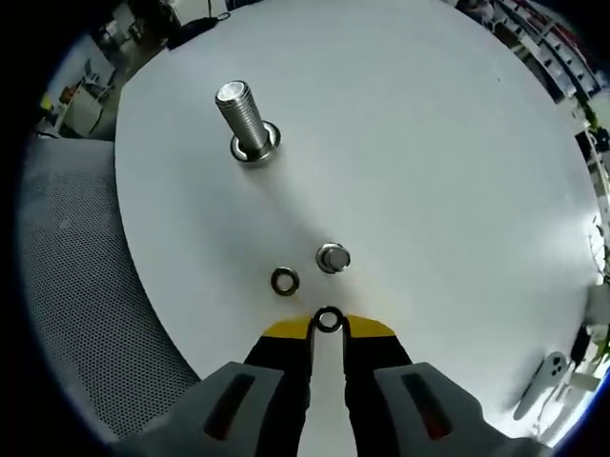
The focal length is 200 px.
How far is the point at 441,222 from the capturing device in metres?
0.14

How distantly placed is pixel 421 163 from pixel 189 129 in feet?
0.71

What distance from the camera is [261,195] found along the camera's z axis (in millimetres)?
139

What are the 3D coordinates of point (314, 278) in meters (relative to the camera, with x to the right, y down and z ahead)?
(-0.004, 0.033, 0.132)

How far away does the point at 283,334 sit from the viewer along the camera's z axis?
83 millimetres

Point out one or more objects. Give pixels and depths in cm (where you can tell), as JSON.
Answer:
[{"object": "short steel stud", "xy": [333, 257]}, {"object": "small dark metal washer", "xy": [329, 319], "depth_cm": 12.4}]

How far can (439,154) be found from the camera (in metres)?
0.15

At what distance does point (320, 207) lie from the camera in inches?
5.45

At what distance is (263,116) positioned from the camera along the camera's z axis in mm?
149

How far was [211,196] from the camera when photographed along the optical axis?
0.14 metres

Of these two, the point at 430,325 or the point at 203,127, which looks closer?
the point at 430,325

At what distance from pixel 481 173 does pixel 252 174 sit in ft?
0.69

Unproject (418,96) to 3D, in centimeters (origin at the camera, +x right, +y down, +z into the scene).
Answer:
(10.2, -13.8, 15.7)

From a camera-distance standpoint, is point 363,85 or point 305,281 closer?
point 305,281

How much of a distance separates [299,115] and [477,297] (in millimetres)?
221

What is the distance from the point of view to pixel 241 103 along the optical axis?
8.2 centimetres

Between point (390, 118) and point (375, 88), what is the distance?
4.2cm
